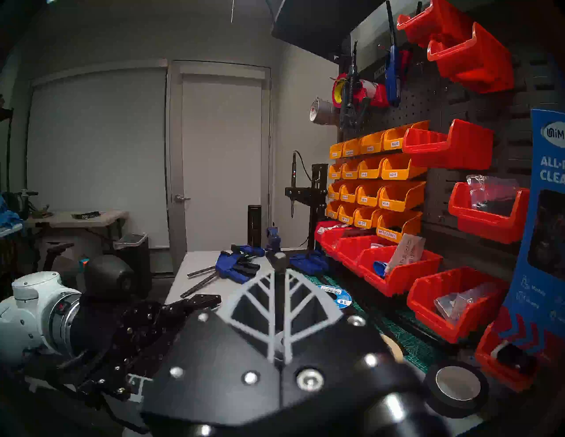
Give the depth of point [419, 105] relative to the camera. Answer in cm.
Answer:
The camera is 50.1 centimeters from point [419, 105].
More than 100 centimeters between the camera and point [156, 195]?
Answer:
yes
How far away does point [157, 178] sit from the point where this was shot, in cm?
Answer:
Looks like 217.2 centimeters.
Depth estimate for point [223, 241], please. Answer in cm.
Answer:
The depth is 244.9 centimeters.
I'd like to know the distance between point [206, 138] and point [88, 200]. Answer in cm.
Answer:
143.2 centimeters or so.
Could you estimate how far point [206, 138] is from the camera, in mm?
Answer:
About 2214 millimeters from the camera.
